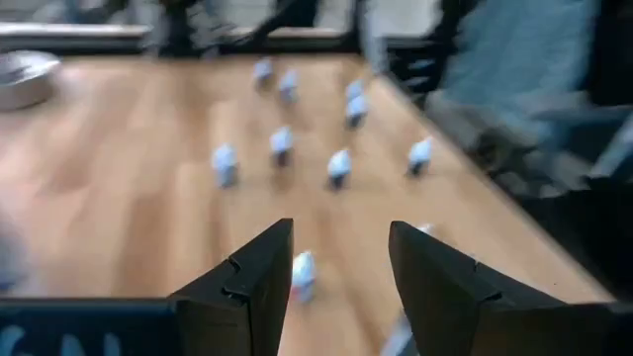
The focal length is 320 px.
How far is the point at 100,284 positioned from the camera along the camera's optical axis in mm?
253

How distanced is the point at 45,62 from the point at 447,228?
1.994ft

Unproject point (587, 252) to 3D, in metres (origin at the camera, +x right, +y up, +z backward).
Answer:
(0.282, -0.075, -0.334)

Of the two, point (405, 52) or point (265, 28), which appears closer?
point (265, 28)

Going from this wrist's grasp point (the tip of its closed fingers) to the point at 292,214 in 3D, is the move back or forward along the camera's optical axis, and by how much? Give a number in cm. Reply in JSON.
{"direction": "forward", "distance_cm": 22.6}

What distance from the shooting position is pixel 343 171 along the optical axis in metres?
0.35

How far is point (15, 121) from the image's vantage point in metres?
0.41

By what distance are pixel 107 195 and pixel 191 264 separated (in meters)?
0.13

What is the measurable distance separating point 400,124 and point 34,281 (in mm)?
471

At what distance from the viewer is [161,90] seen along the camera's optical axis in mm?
523

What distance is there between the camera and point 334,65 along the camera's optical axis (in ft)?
2.27

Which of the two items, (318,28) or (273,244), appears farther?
(318,28)

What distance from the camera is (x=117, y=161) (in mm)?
372

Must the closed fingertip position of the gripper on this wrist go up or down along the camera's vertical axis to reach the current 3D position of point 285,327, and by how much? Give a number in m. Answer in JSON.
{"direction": "down", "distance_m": 0.092}

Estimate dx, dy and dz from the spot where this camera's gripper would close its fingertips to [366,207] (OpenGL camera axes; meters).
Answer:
(0.043, -0.009, -0.246)

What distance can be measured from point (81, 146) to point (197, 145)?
0.442ft

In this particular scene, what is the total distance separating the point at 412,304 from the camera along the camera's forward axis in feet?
0.29

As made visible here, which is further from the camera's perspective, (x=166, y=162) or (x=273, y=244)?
(x=166, y=162)

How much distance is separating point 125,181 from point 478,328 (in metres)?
0.38

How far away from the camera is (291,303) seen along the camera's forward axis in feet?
0.85

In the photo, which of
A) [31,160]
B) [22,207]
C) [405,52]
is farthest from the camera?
[405,52]

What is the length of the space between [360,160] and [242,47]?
1.355 feet

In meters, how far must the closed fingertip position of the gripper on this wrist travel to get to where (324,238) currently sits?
0.21

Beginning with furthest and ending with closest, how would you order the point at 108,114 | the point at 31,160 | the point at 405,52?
the point at 405,52, the point at 108,114, the point at 31,160

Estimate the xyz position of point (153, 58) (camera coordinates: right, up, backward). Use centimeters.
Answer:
(-32.1, 23.9, -61.9)

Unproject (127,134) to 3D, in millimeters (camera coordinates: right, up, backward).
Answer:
(-250, 61, -415)

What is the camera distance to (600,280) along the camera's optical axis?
0.31 m
